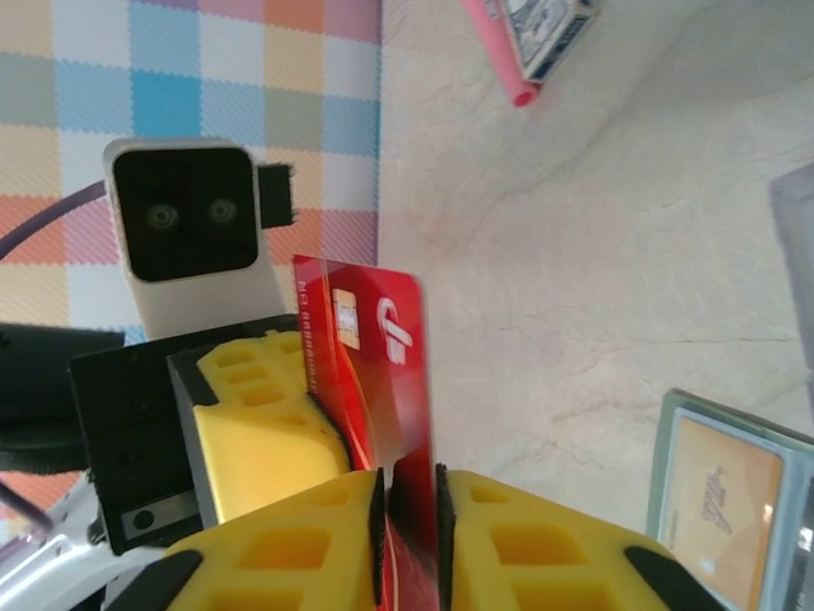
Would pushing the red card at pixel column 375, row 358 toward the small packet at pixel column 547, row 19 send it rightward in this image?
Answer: yes
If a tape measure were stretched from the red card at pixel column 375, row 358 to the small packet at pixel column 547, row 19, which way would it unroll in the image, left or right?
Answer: right
